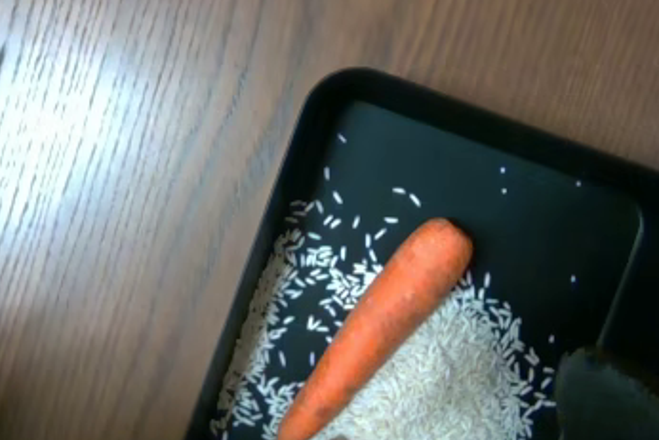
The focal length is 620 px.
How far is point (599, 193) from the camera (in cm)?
29.7
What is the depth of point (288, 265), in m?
0.306
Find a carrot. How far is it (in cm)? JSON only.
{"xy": [404, 296], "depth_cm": 28.0}
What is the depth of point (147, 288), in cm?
31.4
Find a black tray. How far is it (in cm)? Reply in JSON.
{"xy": [595, 233], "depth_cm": 29.8}
